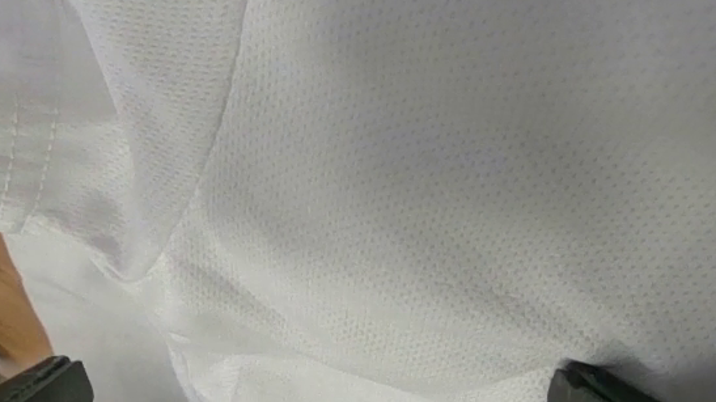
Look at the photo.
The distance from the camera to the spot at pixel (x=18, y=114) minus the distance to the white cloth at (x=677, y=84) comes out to 9.5 centimetres.
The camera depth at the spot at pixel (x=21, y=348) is 55.4 centimetres.
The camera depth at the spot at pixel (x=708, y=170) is 10.0 centimetres.
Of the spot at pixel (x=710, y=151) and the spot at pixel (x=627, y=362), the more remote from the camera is the spot at pixel (x=627, y=362).
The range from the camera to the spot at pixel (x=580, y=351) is 13.4 centimetres.
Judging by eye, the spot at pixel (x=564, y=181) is 11.4 centimetres from the camera.
